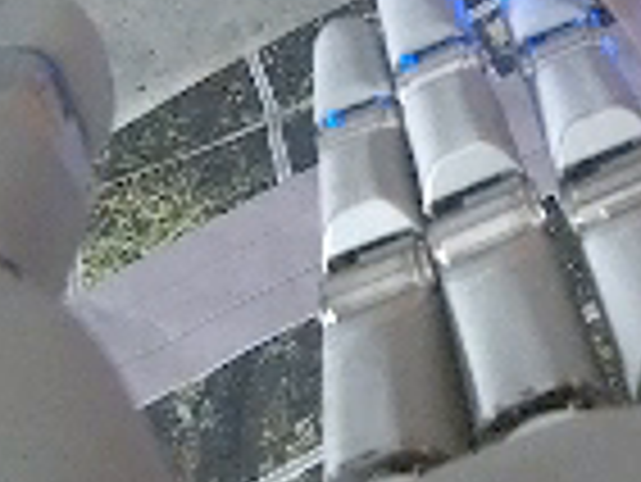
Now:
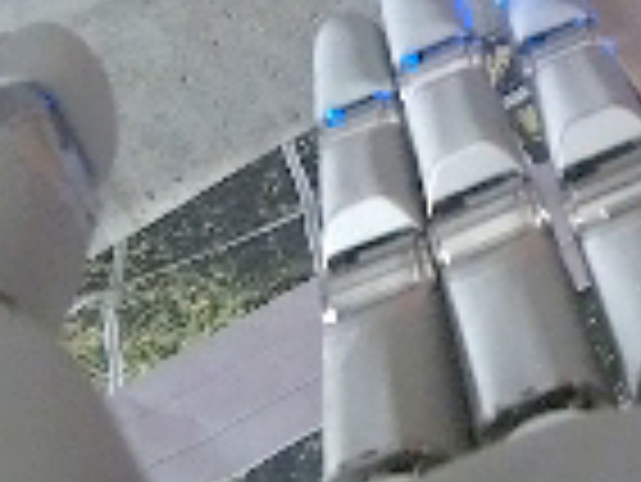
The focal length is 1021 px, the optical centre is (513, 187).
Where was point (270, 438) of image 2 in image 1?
[230, 342]
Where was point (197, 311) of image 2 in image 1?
[159, 219]
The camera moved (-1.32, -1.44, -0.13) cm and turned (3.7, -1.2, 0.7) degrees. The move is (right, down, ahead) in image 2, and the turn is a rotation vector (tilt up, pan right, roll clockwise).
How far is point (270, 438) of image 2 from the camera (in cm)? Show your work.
In image 1: (230, 342)
Lens distortion: small, but non-square pixels can throw off triangulation
Depth by eye ≈ 76.7 cm
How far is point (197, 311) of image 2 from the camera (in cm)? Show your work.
In image 1: (159, 219)
Lens distortion: small, but non-square pixels can throw off triangulation
Depth by eye ≈ 89.9 cm
